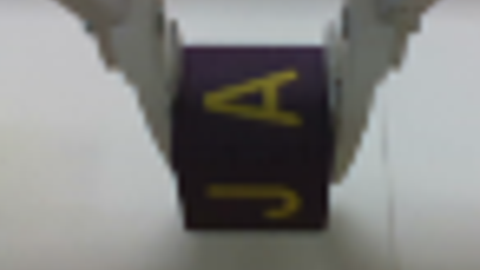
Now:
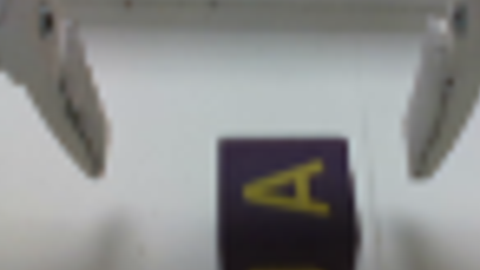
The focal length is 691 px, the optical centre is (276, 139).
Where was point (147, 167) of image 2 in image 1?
hidden
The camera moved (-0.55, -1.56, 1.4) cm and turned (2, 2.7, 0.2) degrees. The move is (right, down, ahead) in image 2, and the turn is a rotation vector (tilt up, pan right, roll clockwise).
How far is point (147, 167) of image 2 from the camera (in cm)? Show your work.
In image 1: hidden, so can't triangulate
Depth by eye ~ 22.4 cm
